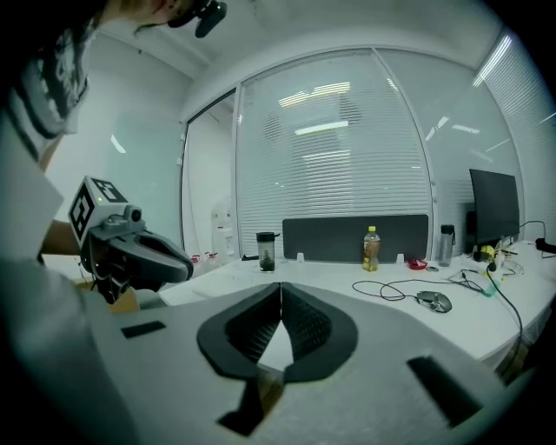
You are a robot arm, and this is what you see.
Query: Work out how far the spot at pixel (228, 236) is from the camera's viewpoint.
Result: 6.6 ft.
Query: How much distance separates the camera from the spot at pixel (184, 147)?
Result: 4.5 ft.
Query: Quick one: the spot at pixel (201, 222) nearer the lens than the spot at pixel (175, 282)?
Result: No.
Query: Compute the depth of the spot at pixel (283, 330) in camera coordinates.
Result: 0.9 ft.
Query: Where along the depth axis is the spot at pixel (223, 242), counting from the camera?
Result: 6.5 ft.
